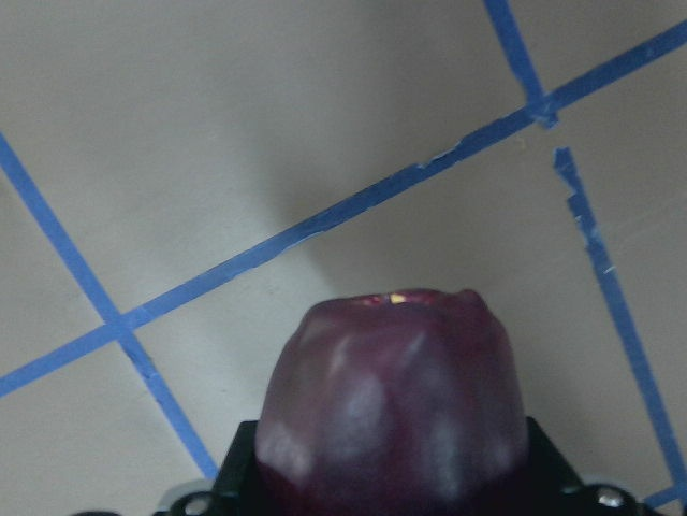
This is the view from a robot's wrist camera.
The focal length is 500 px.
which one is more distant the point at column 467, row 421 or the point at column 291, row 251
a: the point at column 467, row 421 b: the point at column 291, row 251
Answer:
b
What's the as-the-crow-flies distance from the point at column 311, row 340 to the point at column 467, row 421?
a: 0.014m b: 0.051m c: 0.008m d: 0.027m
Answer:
b
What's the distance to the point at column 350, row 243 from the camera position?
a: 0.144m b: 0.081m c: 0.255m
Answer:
c
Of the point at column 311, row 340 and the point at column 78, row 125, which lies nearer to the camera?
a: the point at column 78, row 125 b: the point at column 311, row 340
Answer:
b
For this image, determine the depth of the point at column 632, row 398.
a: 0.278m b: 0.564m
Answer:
a
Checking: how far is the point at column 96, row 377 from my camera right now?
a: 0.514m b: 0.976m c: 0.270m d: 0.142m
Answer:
c
